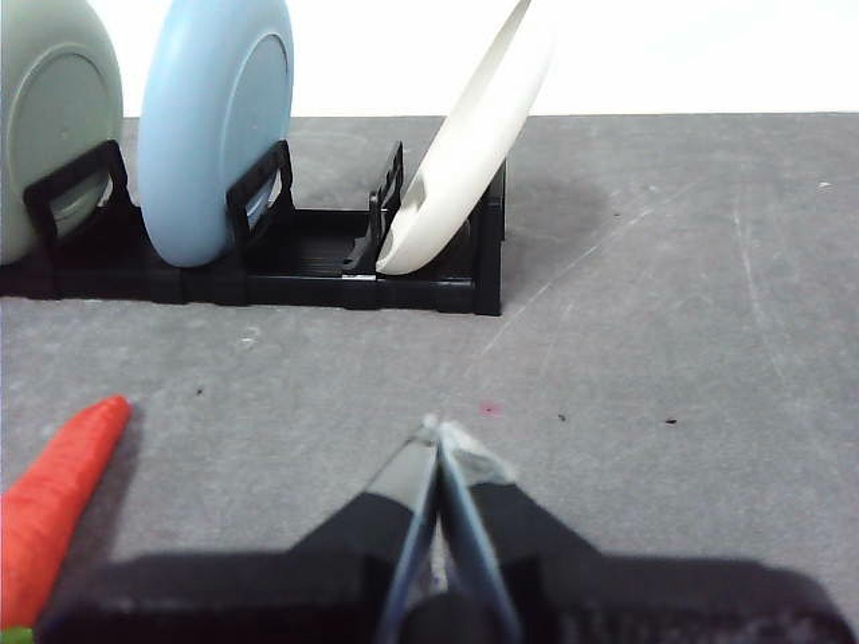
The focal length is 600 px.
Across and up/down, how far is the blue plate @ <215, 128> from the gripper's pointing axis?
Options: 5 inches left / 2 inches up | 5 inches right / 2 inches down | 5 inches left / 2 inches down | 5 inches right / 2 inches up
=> 5 inches left / 2 inches up
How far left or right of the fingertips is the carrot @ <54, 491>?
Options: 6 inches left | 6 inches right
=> 6 inches left
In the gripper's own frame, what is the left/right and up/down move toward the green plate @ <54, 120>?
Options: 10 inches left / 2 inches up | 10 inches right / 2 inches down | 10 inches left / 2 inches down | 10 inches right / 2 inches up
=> 10 inches left / 2 inches up
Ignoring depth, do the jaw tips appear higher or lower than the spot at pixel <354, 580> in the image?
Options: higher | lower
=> higher
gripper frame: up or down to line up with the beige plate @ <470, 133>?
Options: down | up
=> up
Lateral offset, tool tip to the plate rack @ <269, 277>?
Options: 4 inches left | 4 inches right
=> 4 inches left
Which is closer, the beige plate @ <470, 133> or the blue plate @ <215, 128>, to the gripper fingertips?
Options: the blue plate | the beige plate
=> the beige plate
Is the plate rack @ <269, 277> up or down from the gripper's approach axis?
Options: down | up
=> down
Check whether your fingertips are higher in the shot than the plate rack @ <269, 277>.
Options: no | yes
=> no
